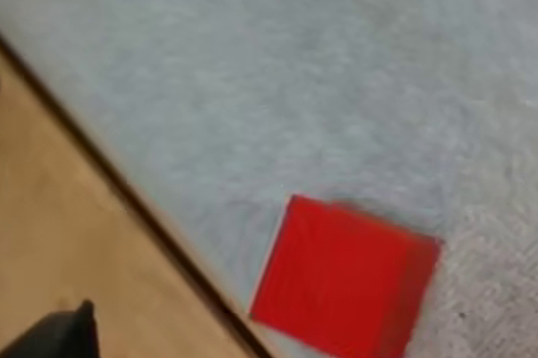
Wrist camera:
breadth of the red cube - 5.1 cm
